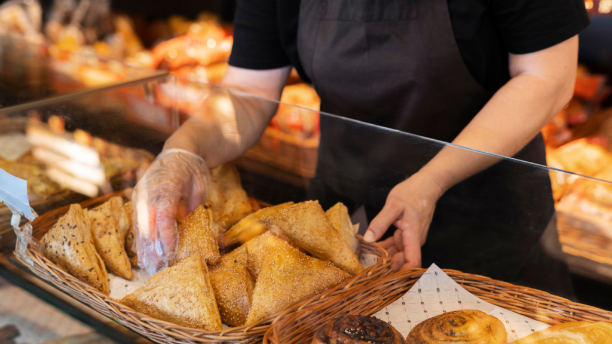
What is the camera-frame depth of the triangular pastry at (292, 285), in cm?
74.5
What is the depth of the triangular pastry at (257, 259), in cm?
81.3
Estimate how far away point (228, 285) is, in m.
0.770
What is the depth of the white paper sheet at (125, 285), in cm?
84.3
